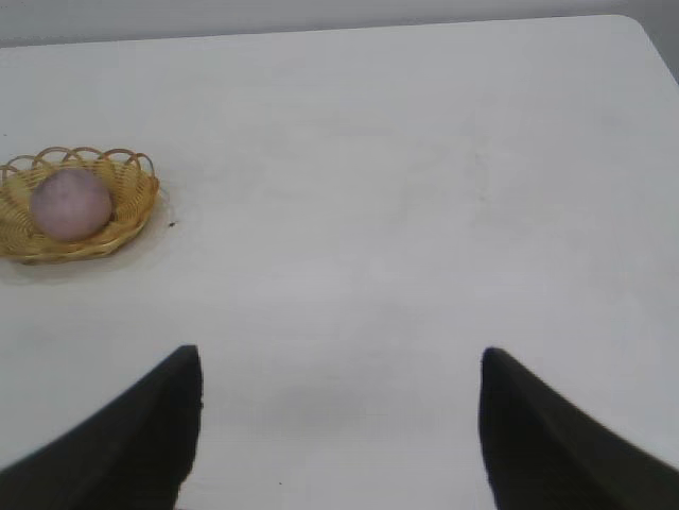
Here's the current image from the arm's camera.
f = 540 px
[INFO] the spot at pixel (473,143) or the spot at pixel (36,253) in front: spot at pixel (36,253)
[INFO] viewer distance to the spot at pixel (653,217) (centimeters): 43
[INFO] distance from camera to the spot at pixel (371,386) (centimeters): 35
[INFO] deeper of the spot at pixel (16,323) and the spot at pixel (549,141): spot at pixel (549,141)
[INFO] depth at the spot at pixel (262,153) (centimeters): 51
